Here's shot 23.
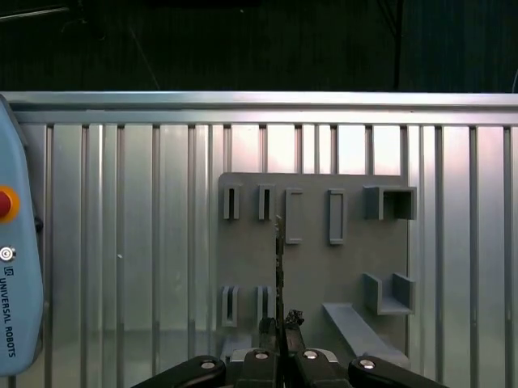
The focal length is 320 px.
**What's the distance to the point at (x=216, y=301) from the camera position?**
352 millimeters

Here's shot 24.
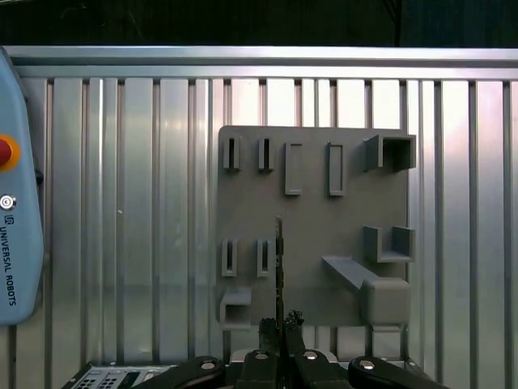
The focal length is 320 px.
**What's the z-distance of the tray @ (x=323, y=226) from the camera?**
348 millimeters

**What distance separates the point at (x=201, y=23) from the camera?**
1134 millimeters

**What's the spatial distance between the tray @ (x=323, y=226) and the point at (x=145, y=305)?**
215 millimeters

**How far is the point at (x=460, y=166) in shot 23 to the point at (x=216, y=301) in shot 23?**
312 millimeters

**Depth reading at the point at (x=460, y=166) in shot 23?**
358 millimeters

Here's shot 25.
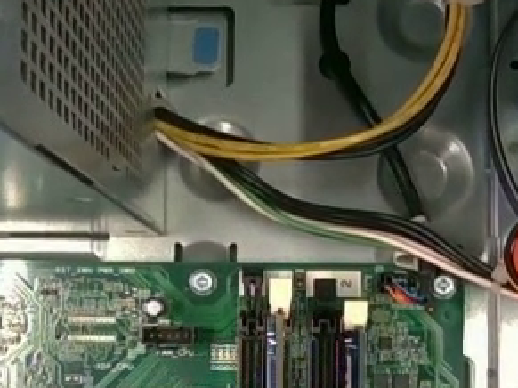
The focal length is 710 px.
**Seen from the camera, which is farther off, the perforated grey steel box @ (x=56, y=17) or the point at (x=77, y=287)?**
The point at (x=77, y=287)

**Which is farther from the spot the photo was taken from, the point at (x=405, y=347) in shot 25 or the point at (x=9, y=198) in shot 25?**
The point at (x=405, y=347) in shot 25

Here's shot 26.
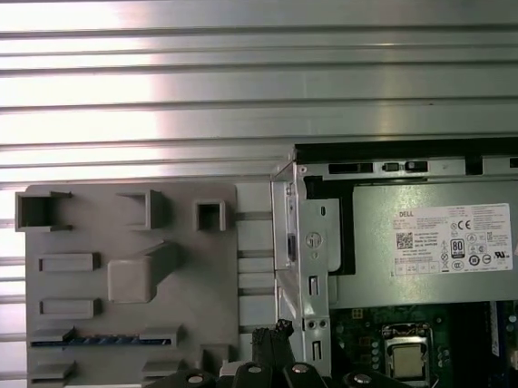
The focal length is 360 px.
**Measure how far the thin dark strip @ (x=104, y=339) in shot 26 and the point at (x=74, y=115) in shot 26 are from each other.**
235 millimeters

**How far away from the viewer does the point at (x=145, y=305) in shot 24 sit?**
351 millimeters

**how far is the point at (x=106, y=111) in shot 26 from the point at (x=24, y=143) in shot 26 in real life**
93 millimeters

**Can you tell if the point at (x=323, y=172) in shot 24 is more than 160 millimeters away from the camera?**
Yes

